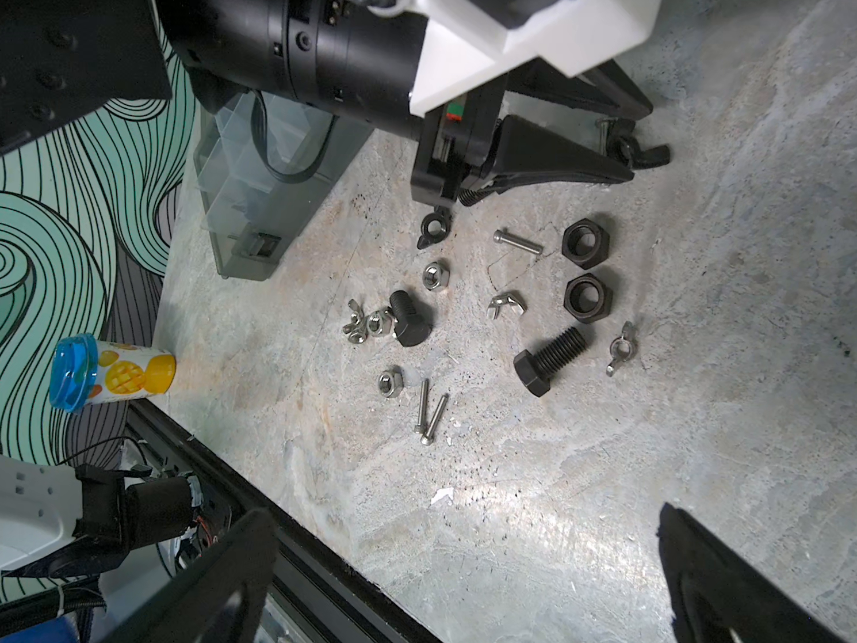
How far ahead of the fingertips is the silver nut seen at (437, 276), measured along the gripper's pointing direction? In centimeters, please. 21.1 centimeters
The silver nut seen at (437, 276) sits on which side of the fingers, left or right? left
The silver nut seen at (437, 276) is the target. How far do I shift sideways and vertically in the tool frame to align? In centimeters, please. 1.5 centimeters to the left, 2.0 centimeters down
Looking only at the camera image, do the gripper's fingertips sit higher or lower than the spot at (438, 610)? higher
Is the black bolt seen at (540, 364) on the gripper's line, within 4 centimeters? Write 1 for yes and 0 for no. 0
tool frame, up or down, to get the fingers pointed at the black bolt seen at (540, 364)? down
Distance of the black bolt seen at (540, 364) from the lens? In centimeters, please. 22.2 centimeters
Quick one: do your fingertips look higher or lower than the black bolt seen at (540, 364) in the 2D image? lower
